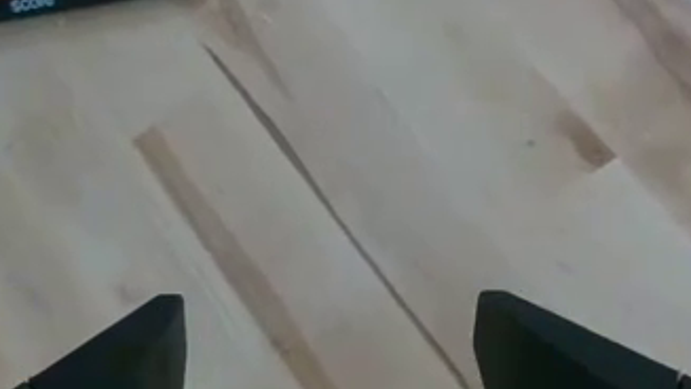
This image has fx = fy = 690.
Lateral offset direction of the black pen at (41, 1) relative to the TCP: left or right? left
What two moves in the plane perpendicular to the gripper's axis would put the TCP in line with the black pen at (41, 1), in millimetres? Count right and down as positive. [-104, -39]
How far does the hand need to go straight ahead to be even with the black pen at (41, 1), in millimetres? 185
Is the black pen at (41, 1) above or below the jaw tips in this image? above
